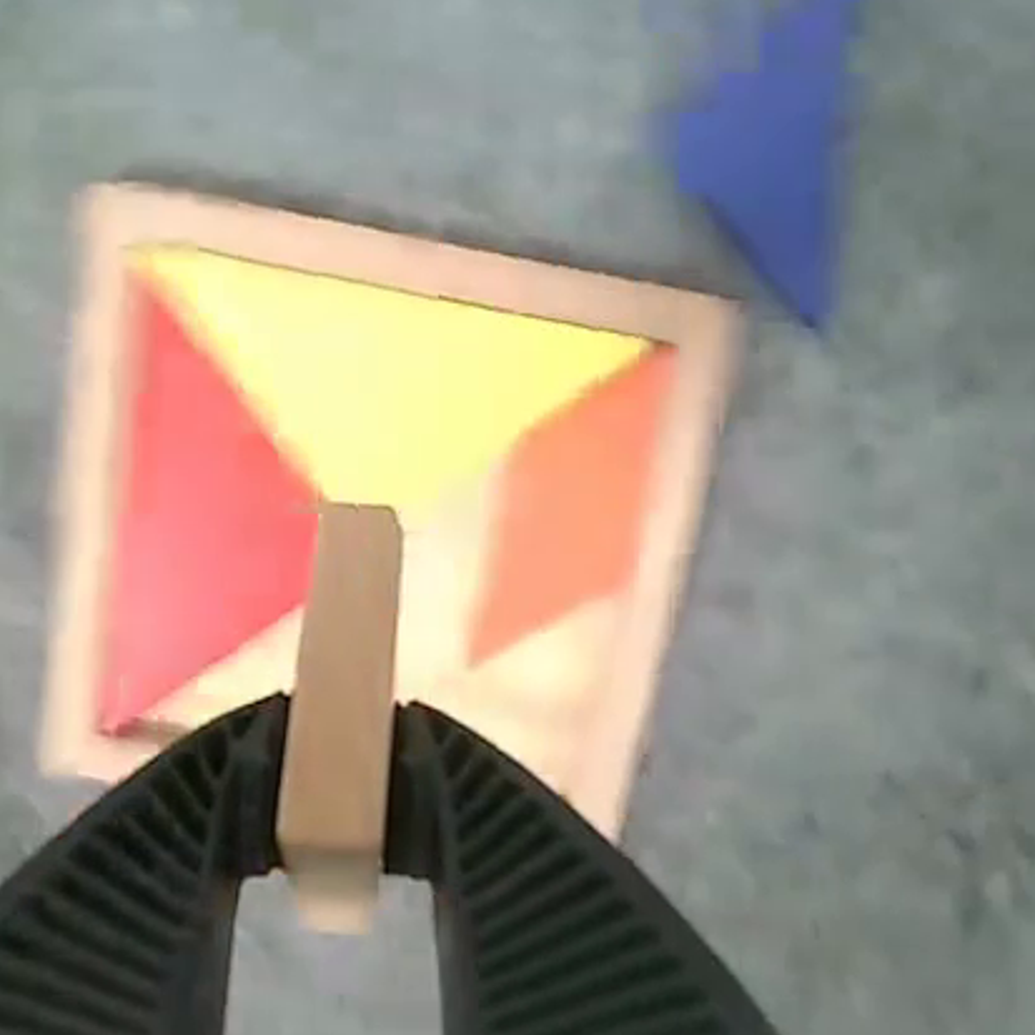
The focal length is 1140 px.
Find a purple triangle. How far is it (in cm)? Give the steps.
Pixel: (758, 141)
Edge pixels: (672, 121), (839, 140)
Span in the image = √((839 - 672)² + (140 - 121)²) = 168 px
True span ≈ 3.0 cm
Depth = focal length · true span / span in the image = 1140 · 3.0 / 168 = 20.4 cm
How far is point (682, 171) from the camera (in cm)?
21.4
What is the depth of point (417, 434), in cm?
22.8
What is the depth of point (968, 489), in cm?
23.0
